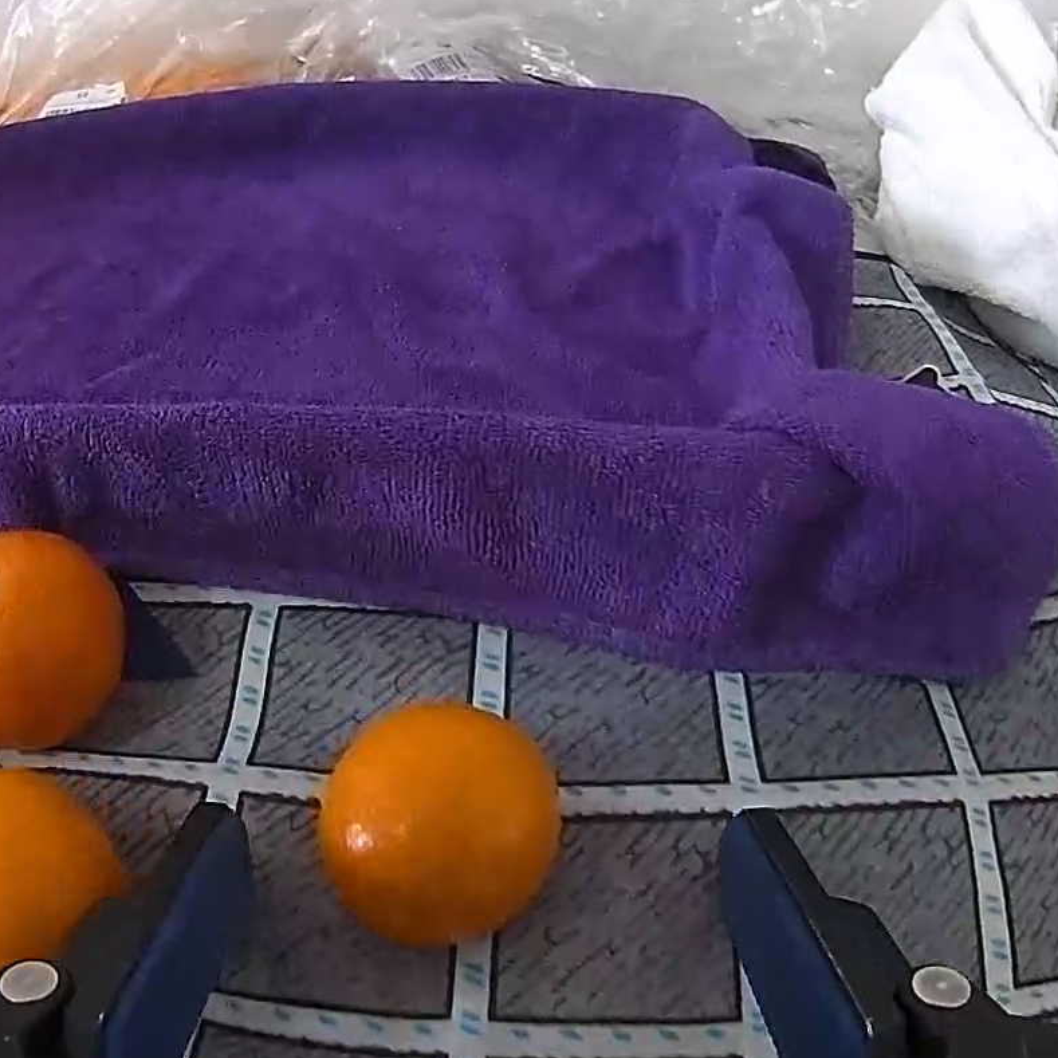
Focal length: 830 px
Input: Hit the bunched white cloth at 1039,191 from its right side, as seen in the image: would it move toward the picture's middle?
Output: Yes
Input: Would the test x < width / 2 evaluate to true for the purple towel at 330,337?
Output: Yes
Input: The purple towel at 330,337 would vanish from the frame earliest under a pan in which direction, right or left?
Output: Right
